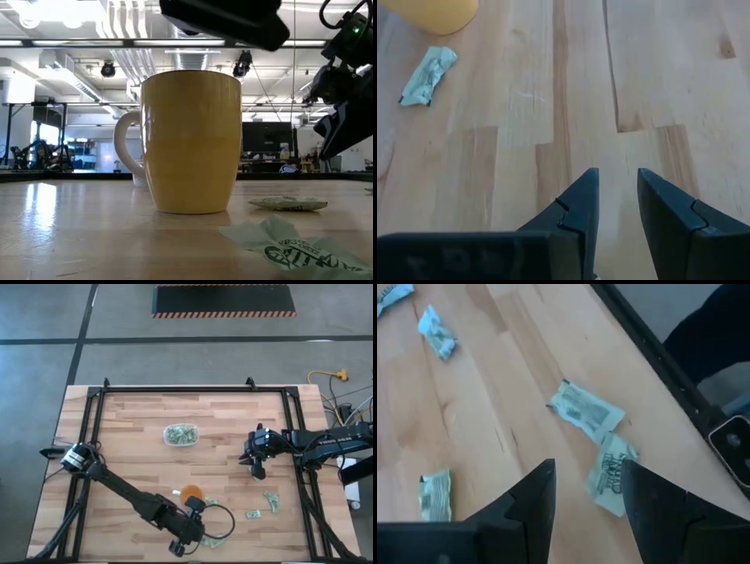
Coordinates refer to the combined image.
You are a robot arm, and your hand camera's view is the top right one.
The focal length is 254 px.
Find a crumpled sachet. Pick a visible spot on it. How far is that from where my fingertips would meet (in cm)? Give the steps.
Where the fingertips would meet: at (623, 181), depth ≈ 10.9 cm
Crumpled sachet: at (426, 74), depth ≈ 21.0 cm
Ahead = object depth - fingertip depth = 21.0 - 10.9 = 10.1 cm
Right of the fingertips ≈ -15.5 cm
Down from the fingertips ≈ -7.2 cm
Distance = √(ahead² + right² + down²) = √(10.1² + (-15.5)² + (-7.2)²) = 19.9 cm
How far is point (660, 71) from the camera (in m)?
0.179
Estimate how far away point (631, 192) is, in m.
0.152
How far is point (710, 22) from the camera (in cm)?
18.6
